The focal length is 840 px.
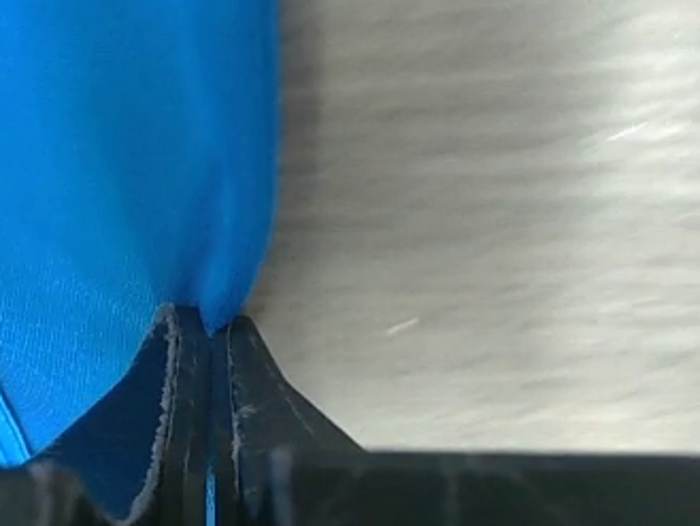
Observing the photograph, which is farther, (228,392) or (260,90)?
(260,90)

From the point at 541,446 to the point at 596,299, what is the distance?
32mm

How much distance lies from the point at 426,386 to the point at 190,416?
0.217 feet

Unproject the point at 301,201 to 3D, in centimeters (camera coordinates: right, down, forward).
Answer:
(-0.8, -1.0, 14.1)

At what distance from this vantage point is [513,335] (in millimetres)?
151

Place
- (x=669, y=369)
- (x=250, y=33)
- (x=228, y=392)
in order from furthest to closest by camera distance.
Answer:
(x=669, y=369) > (x=250, y=33) > (x=228, y=392)

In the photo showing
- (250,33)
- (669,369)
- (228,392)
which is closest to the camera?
(228,392)

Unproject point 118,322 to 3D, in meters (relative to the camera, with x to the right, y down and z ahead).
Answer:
(-0.044, 0.011, 0.154)

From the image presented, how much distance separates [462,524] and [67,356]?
0.137 meters

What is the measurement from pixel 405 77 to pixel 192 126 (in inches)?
1.40

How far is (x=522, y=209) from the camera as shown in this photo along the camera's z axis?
0.140 m

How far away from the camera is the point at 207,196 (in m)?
0.142

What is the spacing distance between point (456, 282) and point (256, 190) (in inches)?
1.48

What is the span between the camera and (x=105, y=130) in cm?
13.8

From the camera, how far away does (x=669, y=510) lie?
0.035 m

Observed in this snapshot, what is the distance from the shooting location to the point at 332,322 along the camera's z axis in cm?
15.2

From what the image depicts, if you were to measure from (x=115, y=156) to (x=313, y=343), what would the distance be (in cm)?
4.9

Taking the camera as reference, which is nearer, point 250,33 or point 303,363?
point 250,33

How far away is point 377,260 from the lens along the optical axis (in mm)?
146

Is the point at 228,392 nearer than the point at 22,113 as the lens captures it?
Yes

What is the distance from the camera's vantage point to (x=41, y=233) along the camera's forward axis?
146 millimetres

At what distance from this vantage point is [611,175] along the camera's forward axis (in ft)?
0.451

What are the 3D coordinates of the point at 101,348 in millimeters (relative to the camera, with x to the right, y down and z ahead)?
(-48, 16, 156)
